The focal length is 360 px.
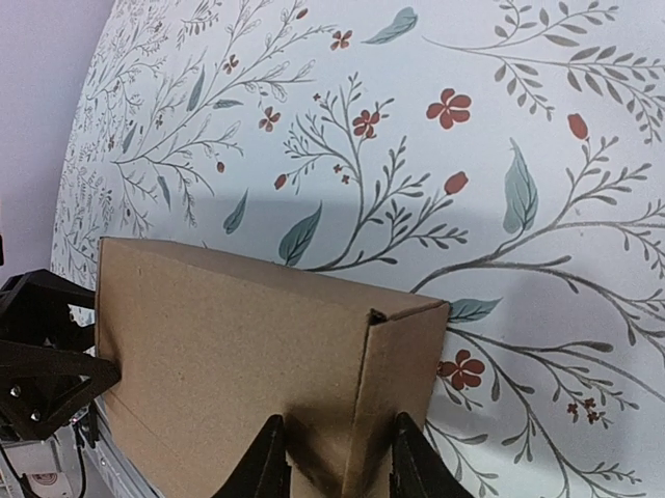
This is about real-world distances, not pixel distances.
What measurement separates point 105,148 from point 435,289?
1.179ft

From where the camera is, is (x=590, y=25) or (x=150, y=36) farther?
(x=150, y=36)

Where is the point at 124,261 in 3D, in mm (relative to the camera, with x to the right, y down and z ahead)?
(-103, 7, 153)

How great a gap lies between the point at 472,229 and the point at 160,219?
0.204 metres

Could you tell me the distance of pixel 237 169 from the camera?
18.4cm

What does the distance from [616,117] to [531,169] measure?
0.038 metres

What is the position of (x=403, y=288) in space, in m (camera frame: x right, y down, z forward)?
(0.026, 0.016, 0.129)

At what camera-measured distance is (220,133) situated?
0.640ft

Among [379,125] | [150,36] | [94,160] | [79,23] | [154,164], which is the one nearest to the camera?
[379,125]

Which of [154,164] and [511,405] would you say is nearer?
[511,405]

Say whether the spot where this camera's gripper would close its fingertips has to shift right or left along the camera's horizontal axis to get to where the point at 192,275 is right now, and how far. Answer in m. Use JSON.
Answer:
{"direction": "left", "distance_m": 0.051}

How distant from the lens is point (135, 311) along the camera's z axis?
0.476ft

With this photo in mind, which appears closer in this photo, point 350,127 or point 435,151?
point 435,151

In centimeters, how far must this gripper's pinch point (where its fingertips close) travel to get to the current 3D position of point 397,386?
2.2

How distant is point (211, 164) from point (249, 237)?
0.058 m

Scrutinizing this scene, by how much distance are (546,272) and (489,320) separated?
25 millimetres

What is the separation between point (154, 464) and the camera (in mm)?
142

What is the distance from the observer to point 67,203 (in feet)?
1.305

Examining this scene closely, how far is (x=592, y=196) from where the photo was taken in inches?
3.66

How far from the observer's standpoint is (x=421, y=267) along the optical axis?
0.413 ft

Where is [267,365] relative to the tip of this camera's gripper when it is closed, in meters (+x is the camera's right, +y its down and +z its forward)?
(-0.020, -0.019, 0.003)

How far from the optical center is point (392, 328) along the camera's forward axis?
82mm

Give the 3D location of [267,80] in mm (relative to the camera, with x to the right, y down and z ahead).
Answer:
(-36, -91, 176)

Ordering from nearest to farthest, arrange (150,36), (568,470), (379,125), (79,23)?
(568,470) < (379,125) < (150,36) < (79,23)

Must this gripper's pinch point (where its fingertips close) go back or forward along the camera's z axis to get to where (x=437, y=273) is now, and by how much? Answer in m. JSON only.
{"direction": "forward", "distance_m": 0.029}

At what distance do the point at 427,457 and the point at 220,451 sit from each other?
0.080m

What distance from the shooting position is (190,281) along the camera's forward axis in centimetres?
11.9
